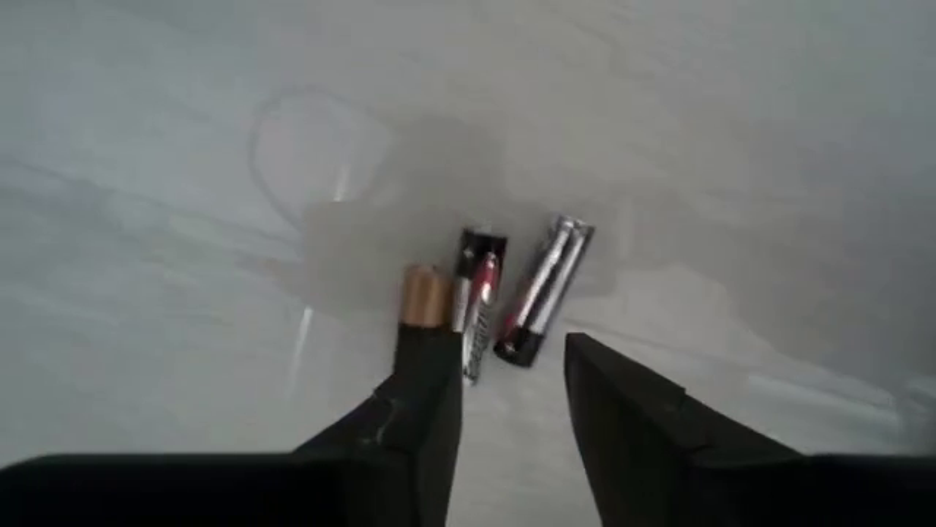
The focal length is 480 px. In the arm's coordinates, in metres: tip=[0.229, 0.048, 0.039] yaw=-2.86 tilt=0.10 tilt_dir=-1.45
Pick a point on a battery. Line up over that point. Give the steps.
Battery: pixel (550, 273)
Where the gripper would land: (504, 289)
Gap right in the image ≈ 0.014 m
Gap up in the image ≈ 0.006 m
Image right, in the arm's axes = (cos(yaw), sin(yaw)) = (cos(-2.86), sin(-2.86)) = (-0.961, -0.278)
Image up, in the arm's axes = (-sin(yaw), cos(yaw)) = (0.278, -0.961)
Move = gap right · image right + gap up · image up = 0.014 · (-0.961, -0.278) + 0.006 · (0.278, -0.961) = (-0.012, -0.010) m
New position = tip + move = (0.229, 0.048) + (-0.012, -0.010) = (0.217, 0.038) m
Distance to move = √((-0.012)² + (-0.010)²) = 0.016 m
Already lined up (within 0.02 m)? 0.016 < 0.02, so yes
